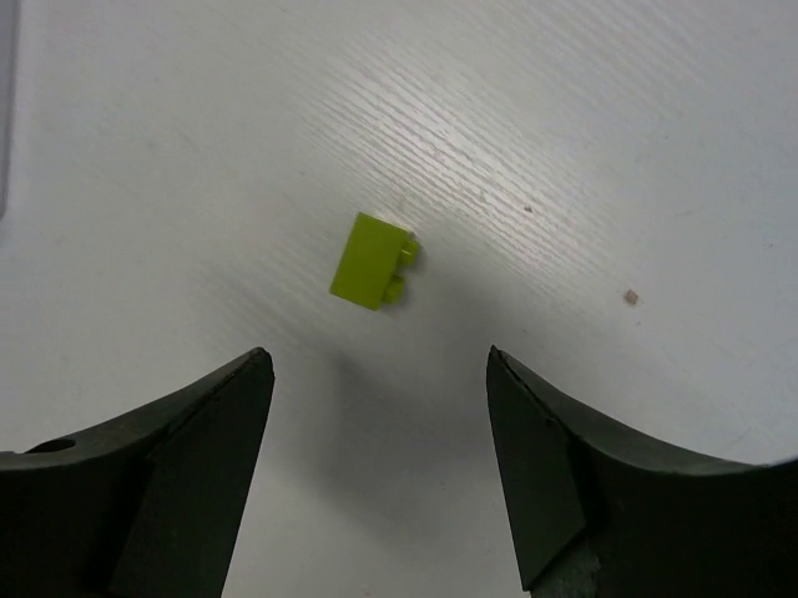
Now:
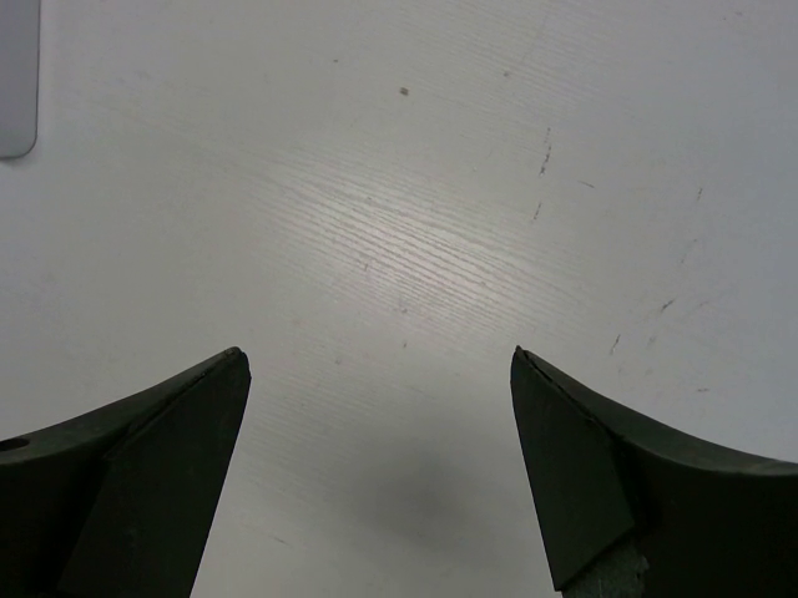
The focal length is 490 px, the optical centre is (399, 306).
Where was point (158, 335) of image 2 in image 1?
hidden
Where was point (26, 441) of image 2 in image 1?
on the gripper
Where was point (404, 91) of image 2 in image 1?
[632, 299]
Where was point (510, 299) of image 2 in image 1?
out of view
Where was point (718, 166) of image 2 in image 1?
out of view
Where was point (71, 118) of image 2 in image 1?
[63, 191]
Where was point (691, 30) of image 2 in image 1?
out of view
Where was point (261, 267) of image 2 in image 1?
[331, 507]
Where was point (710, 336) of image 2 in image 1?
out of view
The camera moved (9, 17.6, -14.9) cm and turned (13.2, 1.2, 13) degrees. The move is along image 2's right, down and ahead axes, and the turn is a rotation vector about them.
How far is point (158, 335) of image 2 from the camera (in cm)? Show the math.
Same point in image 1: hidden, so can't triangulate
Depth by eye ≈ 34.9 cm
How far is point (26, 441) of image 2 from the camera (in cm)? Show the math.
Same point in image 1: it moves with the camera, so can't triangulate
Depth by eye ≈ 7.8 cm
